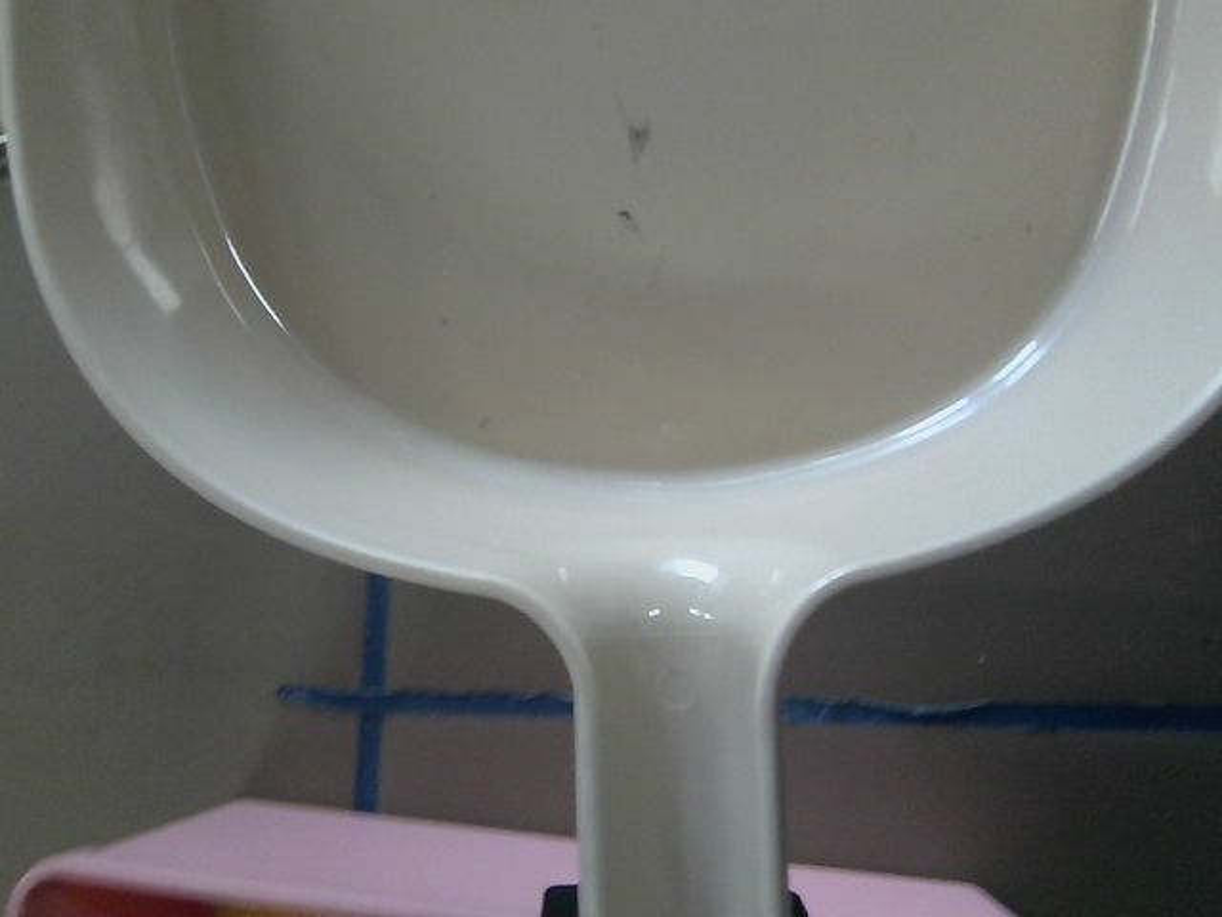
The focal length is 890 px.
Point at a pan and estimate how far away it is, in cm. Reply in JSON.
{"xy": [652, 209], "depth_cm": 18.4}
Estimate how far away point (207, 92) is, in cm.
18.9
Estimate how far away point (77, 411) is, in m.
0.38
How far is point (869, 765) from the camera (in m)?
0.34
